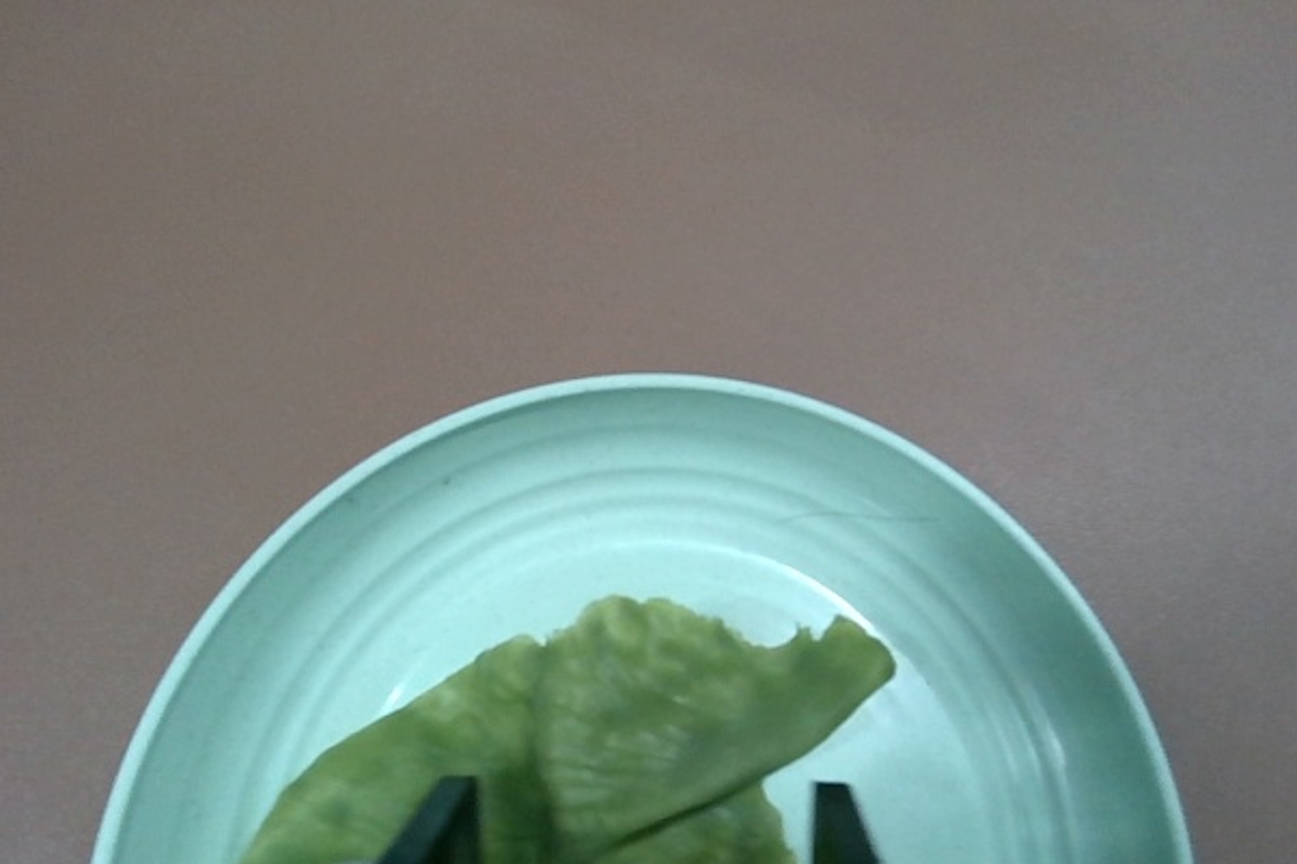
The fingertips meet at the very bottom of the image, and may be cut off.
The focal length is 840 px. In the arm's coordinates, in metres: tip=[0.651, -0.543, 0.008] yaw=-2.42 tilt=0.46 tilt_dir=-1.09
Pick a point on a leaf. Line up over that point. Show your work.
Leaf: pixel (649, 735)
Going straight down, the gripper lands at: (643, 842)
Offset right in the picture: about 0.000 m
Offset up in the picture: about 0.020 m
Picture right, in the arm's axes = (cos(yaw), sin(yaw)) = (cos(-2.42), sin(-2.42)) = (-0.751, -0.661)
Picture up, in the arm's axes = (-sin(yaw), cos(yaw)) = (0.661, -0.751)
Move = offset right * picture right + offset up * picture up = 0.000 * (-0.751, -0.661) + 0.020 * (0.661, -0.751) = (0.013, -0.015) m
Goal = tip + move = (0.651, -0.543) + (0.013, -0.015) = (0.664, -0.558) m
Length of the move = sqrt(0.013^2 + (-0.015)^2) = 0.01985 m
Already lined up (within 0.02 m)? 0.01985 < 0.02, so yes
